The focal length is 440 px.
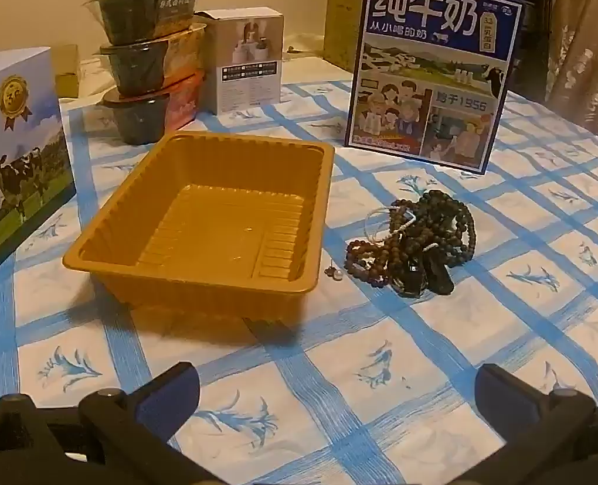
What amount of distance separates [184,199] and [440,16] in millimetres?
412

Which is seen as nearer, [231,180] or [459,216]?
[459,216]

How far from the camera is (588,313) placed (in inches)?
14.86

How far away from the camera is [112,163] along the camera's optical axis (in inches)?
23.49

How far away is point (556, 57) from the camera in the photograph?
5.366 feet

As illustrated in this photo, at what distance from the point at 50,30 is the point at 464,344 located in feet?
4.13

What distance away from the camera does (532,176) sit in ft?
2.08

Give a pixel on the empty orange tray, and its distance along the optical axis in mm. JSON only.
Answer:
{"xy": [200, 223], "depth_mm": 477}

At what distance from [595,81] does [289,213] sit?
175.7cm

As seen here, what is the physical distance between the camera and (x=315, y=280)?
0.32 meters

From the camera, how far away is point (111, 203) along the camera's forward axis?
392 millimetres

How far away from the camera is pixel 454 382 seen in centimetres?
31.3

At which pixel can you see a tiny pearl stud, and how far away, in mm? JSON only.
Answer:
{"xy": [332, 272], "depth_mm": 420}

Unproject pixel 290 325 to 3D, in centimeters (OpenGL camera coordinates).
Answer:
(-0.8, -6.9, -36.0)

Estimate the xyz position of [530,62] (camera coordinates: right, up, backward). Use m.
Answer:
(1.039, 0.843, -1.678)

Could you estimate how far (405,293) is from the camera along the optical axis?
40.0 cm

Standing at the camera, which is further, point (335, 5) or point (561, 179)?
point (335, 5)

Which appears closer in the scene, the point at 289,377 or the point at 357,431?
the point at 357,431

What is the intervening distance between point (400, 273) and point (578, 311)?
19.8 cm
